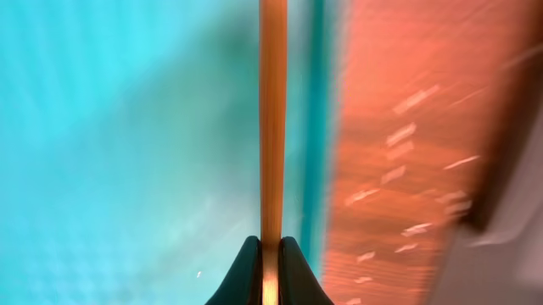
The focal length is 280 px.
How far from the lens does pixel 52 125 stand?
0.567 ft

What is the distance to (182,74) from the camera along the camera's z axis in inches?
6.48

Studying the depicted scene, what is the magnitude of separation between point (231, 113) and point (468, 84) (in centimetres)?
14.9

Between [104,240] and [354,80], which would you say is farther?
[104,240]

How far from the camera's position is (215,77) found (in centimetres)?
16.5

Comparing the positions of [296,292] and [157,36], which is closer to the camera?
[296,292]

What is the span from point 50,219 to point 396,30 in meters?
0.260

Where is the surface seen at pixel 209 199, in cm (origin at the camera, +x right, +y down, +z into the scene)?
(-4.1, 3.3, 18.9)

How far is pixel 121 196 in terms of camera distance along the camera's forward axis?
0.187 m

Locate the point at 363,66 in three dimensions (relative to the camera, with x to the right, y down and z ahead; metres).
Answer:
(0.057, -0.051, 0.166)

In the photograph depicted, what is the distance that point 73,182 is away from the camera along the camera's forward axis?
0.184 meters

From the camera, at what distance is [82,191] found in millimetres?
186

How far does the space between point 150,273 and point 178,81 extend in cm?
14.5

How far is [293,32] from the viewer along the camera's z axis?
15.6cm

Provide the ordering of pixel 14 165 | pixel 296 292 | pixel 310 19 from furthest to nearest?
pixel 14 165
pixel 310 19
pixel 296 292

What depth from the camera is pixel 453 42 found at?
0.532 ft

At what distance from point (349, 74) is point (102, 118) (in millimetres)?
156

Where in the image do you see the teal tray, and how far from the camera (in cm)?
[101, 127], 17.4 cm

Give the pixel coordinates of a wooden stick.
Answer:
[271,119]
